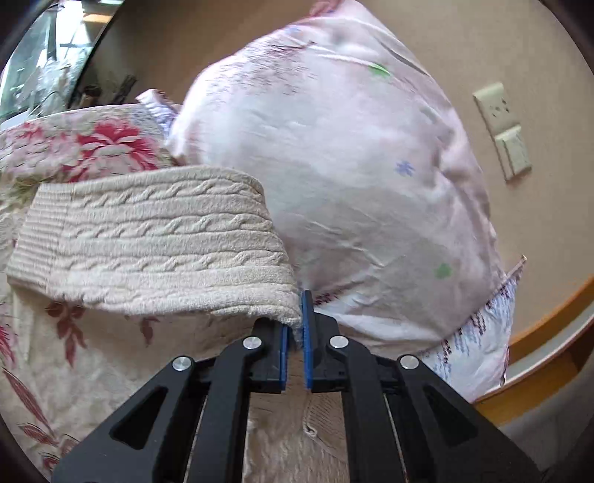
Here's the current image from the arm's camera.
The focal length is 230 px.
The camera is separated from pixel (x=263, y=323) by 0.091 m.
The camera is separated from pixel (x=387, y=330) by 0.266 m.
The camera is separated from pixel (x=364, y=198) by 0.198 m.
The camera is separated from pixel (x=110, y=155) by 0.152 m.
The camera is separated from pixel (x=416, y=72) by 0.176 m.
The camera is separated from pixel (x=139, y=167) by 0.178 m.
